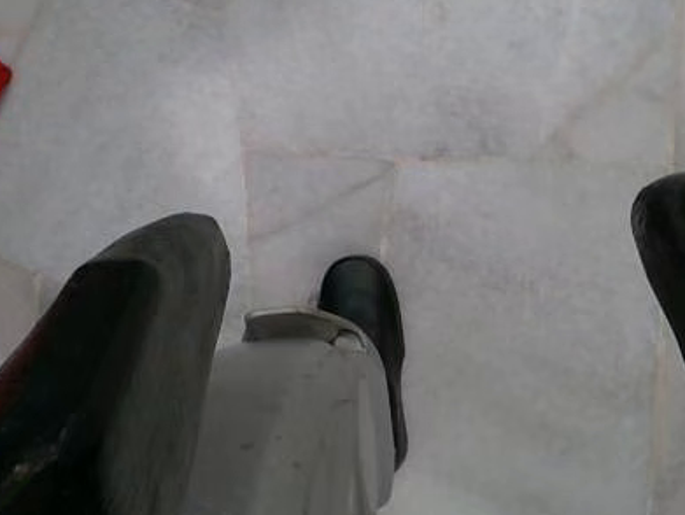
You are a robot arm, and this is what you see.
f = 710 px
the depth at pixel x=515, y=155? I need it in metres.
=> 0.630 m
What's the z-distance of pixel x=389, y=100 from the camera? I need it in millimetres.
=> 636 mm
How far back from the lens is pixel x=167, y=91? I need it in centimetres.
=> 65.5 cm
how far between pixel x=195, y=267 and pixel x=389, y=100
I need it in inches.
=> 22.5 in
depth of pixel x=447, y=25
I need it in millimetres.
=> 627 mm
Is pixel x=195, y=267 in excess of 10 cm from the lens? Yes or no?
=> no
